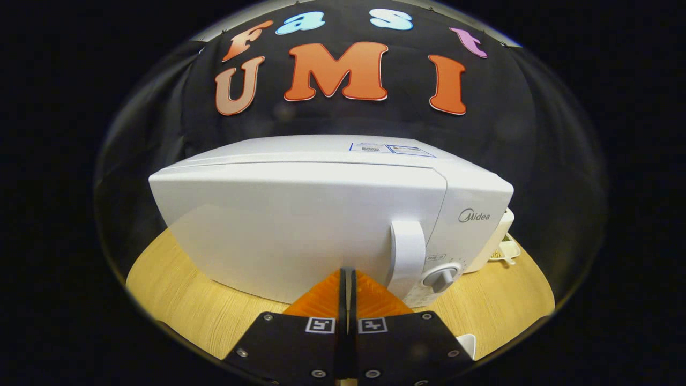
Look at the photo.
Pixel (383,109) to pixel (290,81), how far?
1. 0.22 metres 2. 0.55 metres 3. 0.14 metres 4. 0.34 metres
4. 0.34 metres
Length of the straight line joining pixel (475,151) and pixel (292,326)?
1. 0.45 metres 2. 1.23 metres 3. 0.74 metres
3. 0.74 metres
Is pixel (290,81) located more distant from the camera compared to pixel (411,226)?
1. Yes 2. No
1. Yes
Give an estimate of the distance between pixel (453,137) and pixel (324,259).
1. 1.11 metres 2. 0.62 metres
2. 0.62 metres
Report the depth value at pixel (324,259).
1. 0.29 metres 2. 0.15 metres 3. 0.07 metres
2. 0.15 metres
what is distance of pixel (475,151) to the camera
1. 0.52 metres 2. 0.29 metres
1. 0.52 metres
What's nearer the camera in this picture, pixel (292,326) or pixel (453,137)?
1. pixel (453,137) 2. pixel (292,326)
2. pixel (292,326)
